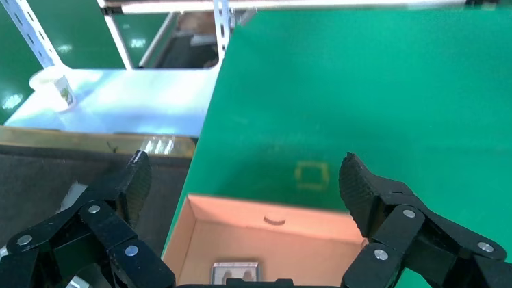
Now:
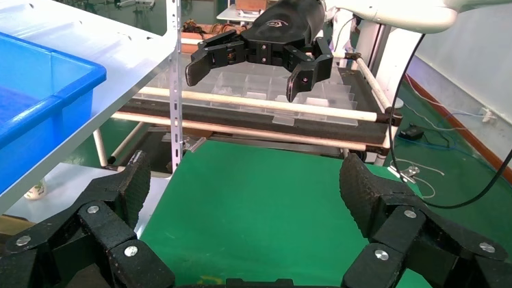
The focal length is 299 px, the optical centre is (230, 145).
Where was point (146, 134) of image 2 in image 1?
[172, 39]
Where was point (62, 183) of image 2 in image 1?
[91, 91]
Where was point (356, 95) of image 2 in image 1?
out of view
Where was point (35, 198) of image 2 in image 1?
[65, 109]
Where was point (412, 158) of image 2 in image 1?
hidden
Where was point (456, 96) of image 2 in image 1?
out of view
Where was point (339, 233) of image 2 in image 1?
[476, 93]
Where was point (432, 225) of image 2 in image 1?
on the gripper
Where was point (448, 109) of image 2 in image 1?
out of view
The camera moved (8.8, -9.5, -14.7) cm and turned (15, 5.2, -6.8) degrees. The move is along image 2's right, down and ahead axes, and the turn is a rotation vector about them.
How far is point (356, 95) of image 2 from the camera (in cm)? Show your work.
Match in image 1: out of view, so can't triangulate
Depth by eye ≈ 110.6 cm
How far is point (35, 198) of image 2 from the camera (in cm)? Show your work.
Match in image 1: (65, 109)
Lens distortion: small
With the camera's turn undone = (65, 109) rotated by (-15, -5.2, 6.8) degrees = (30, 166)
Parallax in y = 166 - 198 = -32 px
Pixels from centre = 166 - 145 = 21 px
Depth = (focal length · move down - pixels from centre · move ahead) / parallax = (299 · (-9.5) - 21 · (-14.7)) / (-32) = (-2840.5 - (-308.7)) / (-32) = -2531.8 / (-32) = 79.1 cm
